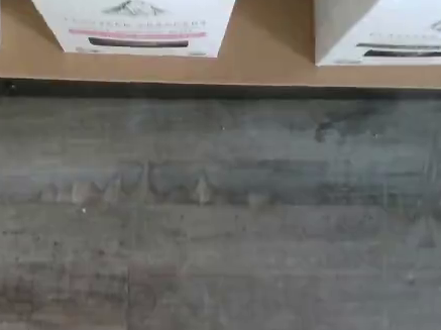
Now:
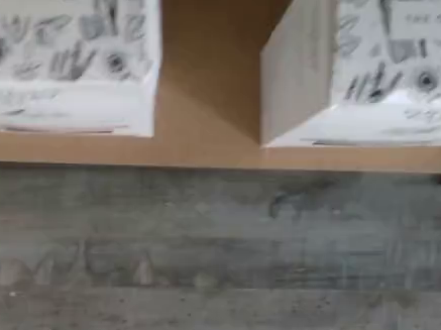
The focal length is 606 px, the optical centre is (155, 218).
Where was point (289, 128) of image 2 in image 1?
[352, 25]
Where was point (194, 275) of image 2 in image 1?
[247, 193]
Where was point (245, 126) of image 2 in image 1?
[300, 47]
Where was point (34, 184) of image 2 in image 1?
[103, 111]
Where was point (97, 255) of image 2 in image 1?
[159, 176]
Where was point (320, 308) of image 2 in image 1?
[362, 223]
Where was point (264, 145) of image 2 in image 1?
[319, 63]
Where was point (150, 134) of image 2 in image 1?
[216, 54]
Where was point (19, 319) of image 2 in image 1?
[90, 233]
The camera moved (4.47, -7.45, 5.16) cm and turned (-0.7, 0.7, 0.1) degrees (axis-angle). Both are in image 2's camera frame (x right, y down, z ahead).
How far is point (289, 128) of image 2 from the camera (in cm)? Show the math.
In image 1: (352, 25)
Lens distortion: small
Without the rotation = (352, 25) rotated by (0.7, -0.7, -0.1) degrees = (344, 17)
Parallax in y = 17 - 128 = -111 px
Pixels from centre = 17 - 218 = -201 px
Depth = (focal length · move down - pixels from centre · move ahead) / parallax = (606 · (-7.45) - (-201) · 5.16) / (-111) = (-4514.7 - (-1037.16)) / (-111) = -3477.54 / (-111) = 31.3 cm
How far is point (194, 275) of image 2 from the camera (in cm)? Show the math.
In image 1: (247, 193)
Lens distortion: small
Without the rotation = (247, 193) rotated by (0.7, -0.7, -0.1) degrees = (239, 185)
Parallax in y = 185 - 275 = -90 px
Pixels from centre = 185 - 218 = -33 px
Depth = (focal length · move down - pixels from centre · move ahead) / parallax = (606 · (-7.45) - (-33) · 5.16) / (-90) = (-4514.7 - (-170.28)) / (-90) = -4344.42 / (-90) = 48.3 cm
